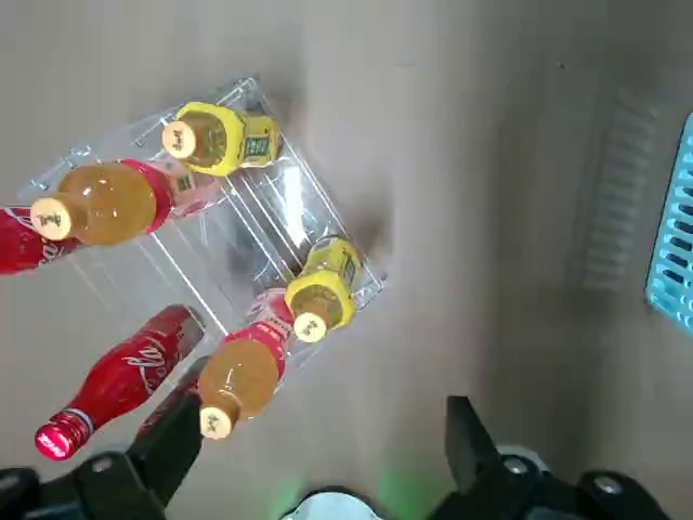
camera-to-surface at (51, 423) distance - 28.4 cm
front-most of the surface at (187, 485), the surface at (585, 303) - the surface at (585, 303)
the surface at (546, 425) depth - 62.4 cm
3D dist the surface at (68, 234) to the surface at (546, 425) - 64.8 cm
the surface at (29, 330) observed depth - 65.4 cm
